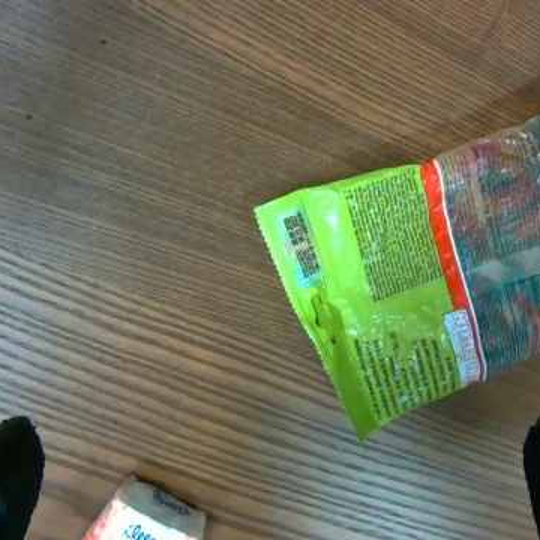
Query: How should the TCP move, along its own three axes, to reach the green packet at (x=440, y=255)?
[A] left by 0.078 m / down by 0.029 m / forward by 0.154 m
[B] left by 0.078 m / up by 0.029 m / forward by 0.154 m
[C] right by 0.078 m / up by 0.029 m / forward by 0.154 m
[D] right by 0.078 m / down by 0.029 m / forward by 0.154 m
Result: [D]
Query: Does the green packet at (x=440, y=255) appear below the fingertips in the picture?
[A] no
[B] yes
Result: [A]
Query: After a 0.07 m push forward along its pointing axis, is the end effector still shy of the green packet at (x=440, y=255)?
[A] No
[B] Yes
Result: [B]
